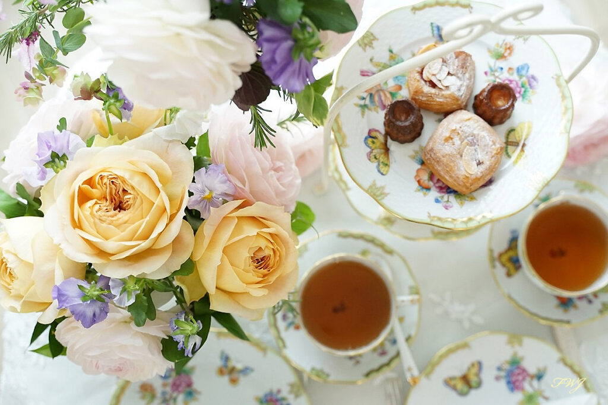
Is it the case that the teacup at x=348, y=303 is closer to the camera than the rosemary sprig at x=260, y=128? no
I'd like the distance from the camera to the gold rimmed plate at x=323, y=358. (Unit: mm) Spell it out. six hundred twenty-seven millimetres
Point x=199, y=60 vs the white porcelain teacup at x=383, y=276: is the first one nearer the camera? yes
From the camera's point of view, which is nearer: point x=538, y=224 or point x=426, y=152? point x=426, y=152
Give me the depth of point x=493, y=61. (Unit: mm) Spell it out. five hundred fifty-three millimetres
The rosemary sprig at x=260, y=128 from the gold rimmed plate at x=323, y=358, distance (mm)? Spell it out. two hundred eighty-eight millimetres
